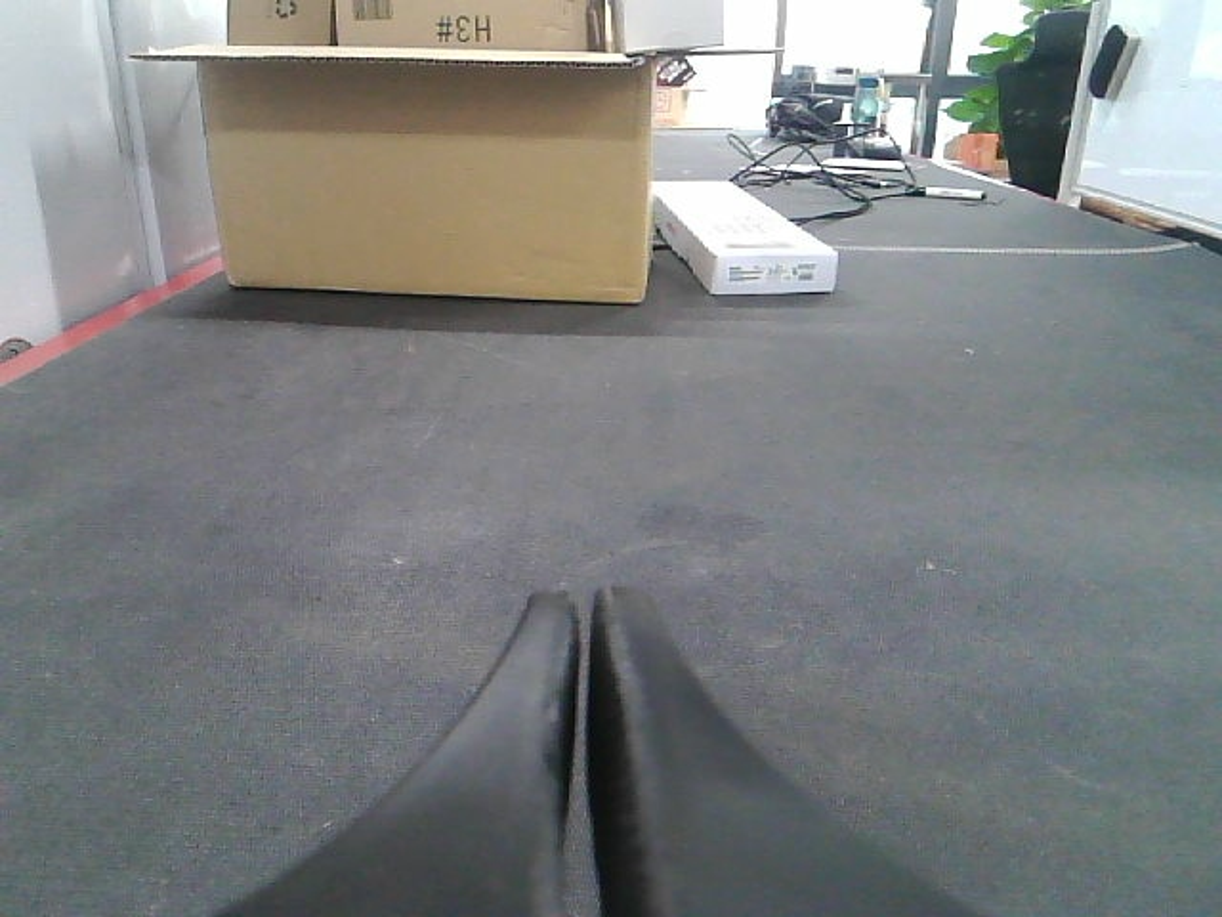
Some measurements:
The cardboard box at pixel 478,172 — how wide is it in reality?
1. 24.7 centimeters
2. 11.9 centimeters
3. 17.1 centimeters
1
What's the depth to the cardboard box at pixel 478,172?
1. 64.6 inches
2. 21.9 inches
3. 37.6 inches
3
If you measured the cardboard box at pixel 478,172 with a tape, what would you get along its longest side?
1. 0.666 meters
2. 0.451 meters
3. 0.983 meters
2
